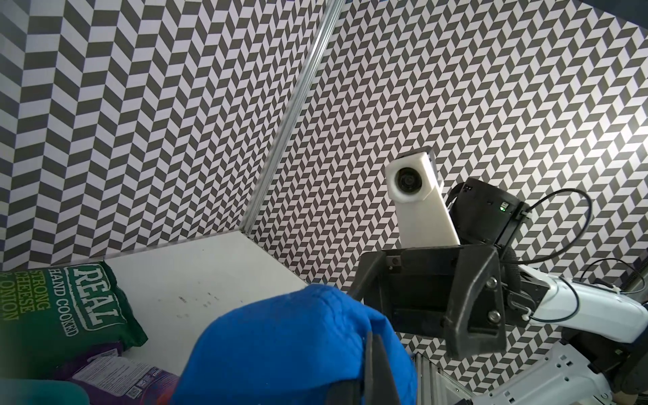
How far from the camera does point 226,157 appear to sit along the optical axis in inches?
24.32

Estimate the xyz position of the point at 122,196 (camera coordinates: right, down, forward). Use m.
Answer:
(-0.435, -0.036, 0.447)

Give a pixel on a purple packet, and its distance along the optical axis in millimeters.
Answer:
(116, 376), 303 millimeters

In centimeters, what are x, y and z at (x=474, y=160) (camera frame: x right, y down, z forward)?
(36.4, -14.4, 62.1)

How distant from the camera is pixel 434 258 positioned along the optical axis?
0.586ft

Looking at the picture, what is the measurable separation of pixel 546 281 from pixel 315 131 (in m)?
0.66

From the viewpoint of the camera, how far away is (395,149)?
2.207 feet

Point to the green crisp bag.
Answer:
[52, 315]

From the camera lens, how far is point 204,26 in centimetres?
41.3

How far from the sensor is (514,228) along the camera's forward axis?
0.24 m

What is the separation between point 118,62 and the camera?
34.5cm

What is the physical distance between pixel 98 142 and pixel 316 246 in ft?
1.83

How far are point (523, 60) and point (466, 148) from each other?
0.730 feet

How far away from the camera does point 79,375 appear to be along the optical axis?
28.7 cm

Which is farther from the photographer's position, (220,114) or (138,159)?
(220,114)

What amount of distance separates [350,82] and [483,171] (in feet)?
1.48

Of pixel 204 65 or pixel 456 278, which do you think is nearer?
pixel 456 278

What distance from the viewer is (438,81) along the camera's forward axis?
24.35 inches

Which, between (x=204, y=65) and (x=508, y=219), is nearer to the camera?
(x=508, y=219)
